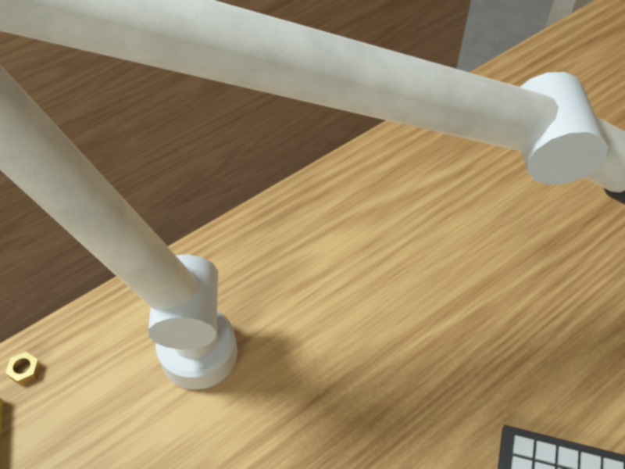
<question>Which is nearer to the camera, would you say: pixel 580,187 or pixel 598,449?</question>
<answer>pixel 598,449</answer>
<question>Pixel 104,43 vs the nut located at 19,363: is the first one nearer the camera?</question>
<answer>yes</answer>
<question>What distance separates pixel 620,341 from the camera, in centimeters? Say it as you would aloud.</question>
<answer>sixty-nine centimetres</answer>
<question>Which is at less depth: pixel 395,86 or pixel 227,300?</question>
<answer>pixel 395,86</answer>
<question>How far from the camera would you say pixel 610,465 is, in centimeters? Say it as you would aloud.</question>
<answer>sixty centimetres</answer>
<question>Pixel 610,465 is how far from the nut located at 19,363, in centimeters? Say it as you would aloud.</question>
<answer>fifty-four centimetres</answer>
